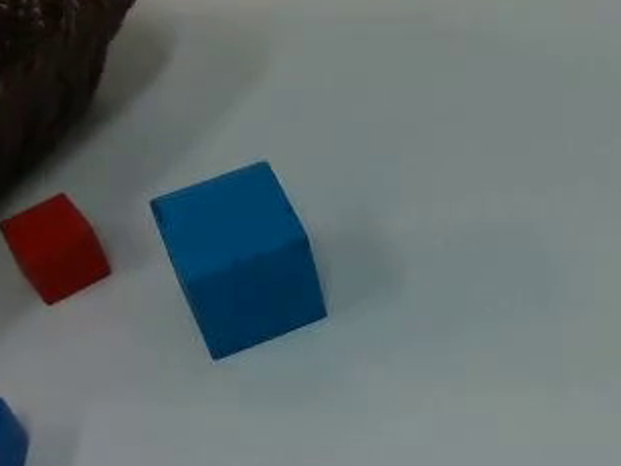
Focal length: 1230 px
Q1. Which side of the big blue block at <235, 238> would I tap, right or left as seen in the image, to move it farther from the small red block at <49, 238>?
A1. left

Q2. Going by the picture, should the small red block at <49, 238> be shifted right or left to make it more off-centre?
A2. left

